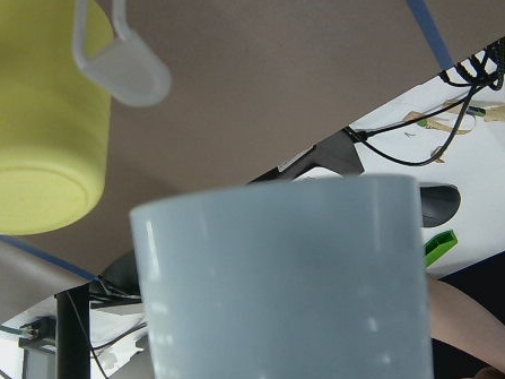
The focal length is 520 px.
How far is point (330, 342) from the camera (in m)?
0.097
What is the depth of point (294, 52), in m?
0.368
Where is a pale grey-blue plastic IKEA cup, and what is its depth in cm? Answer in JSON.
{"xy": [284, 289], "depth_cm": 9.6}
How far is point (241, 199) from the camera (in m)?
0.097
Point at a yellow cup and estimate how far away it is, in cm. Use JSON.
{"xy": [19, 125], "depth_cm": 16.9}
